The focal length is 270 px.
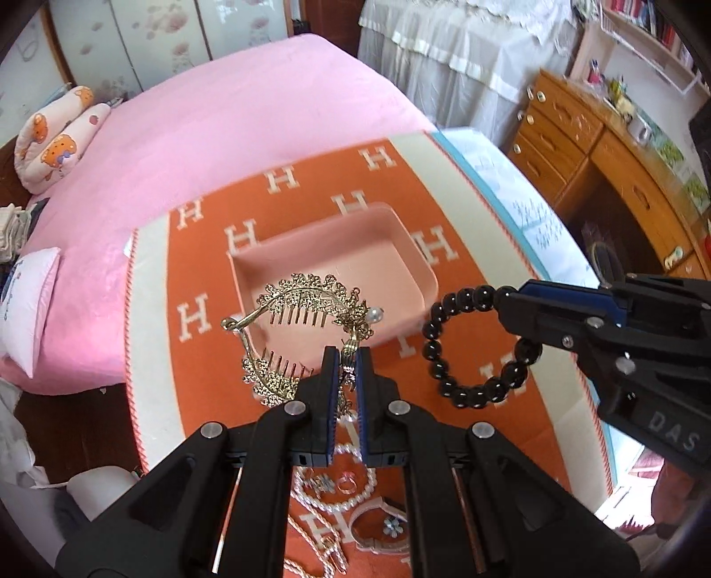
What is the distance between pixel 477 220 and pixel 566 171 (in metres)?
0.89

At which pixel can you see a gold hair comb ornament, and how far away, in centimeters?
(307, 295), 14.4 centimeters

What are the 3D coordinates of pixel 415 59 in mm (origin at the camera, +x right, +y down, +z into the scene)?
(387, -1276, 1170)

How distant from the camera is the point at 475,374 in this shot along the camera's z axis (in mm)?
246

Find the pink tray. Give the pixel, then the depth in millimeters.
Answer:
(400, 235), 285 millimeters

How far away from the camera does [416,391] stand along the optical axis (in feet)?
0.80

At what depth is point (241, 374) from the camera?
0.828ft

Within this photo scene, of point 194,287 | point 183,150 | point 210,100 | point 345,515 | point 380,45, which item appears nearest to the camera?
point 345,515

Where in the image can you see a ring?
[345, 483]

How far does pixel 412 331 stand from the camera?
270mm

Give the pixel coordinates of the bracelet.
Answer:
[449,311]

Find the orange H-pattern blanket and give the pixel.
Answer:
[213,311]

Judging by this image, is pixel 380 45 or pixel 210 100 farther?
pixel 380 45

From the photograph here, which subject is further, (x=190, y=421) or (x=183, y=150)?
(x=183, y=150)

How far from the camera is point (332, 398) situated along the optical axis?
0.291ft

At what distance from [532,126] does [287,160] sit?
1.03 meters

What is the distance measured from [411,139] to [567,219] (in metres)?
1.17

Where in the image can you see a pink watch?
[382, 525]

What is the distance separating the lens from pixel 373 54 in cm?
162.5

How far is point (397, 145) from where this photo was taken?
0.41m

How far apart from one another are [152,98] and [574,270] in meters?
1.94

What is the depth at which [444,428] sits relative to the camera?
71mm

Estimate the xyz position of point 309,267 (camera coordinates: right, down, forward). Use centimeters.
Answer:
(-4.4, -1.4, 30.4)
